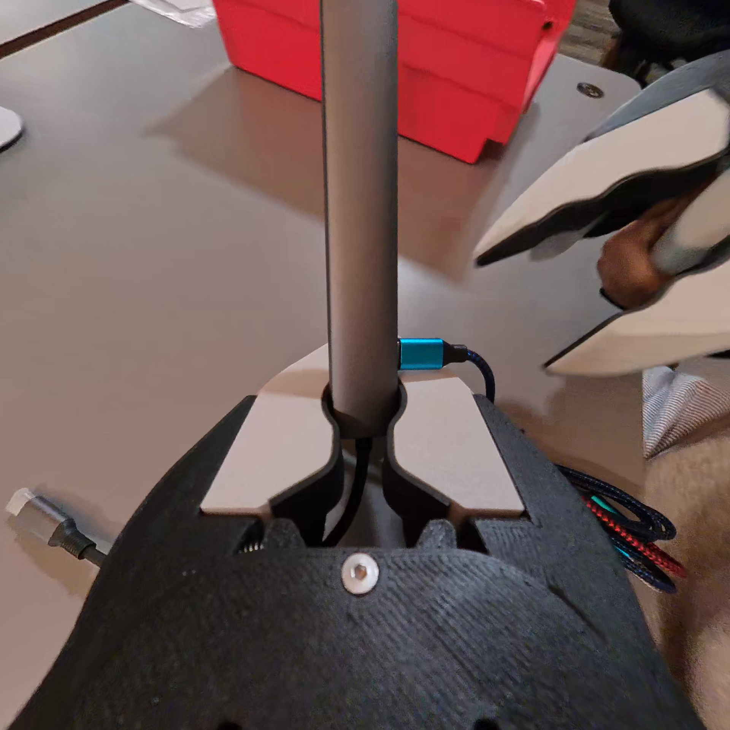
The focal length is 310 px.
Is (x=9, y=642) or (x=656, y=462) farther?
(x=656, y=462)

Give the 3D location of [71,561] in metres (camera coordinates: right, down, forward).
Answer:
(-0.125, 0.084, 0.131)

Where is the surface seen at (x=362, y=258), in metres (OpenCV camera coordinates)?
(-0.001, -0.030, 0.086)

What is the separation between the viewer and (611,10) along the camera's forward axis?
141.3 centimetres

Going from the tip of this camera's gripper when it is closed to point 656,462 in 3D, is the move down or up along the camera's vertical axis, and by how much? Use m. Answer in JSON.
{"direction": "down", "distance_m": 0.077}

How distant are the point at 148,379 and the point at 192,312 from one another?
0.154 feet

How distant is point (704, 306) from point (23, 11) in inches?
23.59

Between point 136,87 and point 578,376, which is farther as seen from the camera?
point 136,87

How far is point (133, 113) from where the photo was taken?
26.1cm

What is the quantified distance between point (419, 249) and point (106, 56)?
0.358 meters

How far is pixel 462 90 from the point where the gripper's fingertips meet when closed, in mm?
234

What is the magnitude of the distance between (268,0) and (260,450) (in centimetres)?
35.8

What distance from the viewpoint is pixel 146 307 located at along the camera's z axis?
0.608ft

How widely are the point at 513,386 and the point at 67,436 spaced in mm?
243

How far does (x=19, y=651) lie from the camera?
0.385ft

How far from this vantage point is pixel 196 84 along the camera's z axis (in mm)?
288

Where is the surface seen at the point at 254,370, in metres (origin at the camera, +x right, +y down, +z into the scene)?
(-0.063, 0.003, 0.176)

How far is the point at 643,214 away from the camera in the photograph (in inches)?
5.96

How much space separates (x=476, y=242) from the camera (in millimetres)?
240

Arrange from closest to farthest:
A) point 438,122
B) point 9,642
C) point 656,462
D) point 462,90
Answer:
point 9,642 → point 656,462 → point 462,90 → point 438,122

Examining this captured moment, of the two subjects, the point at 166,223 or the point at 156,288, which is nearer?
the point at 156,288

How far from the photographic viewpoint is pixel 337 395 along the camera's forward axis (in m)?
0.093

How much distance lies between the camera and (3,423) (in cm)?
15.0

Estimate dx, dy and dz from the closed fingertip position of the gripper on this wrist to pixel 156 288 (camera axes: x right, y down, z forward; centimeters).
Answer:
(-12.9, -3.9, 4.8)

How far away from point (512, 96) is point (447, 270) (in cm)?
13.5

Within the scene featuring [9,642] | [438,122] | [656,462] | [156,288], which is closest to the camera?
[9,642]

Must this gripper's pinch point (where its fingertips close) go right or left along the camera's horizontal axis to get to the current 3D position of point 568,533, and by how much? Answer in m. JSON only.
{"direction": "right", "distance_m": 0.041}
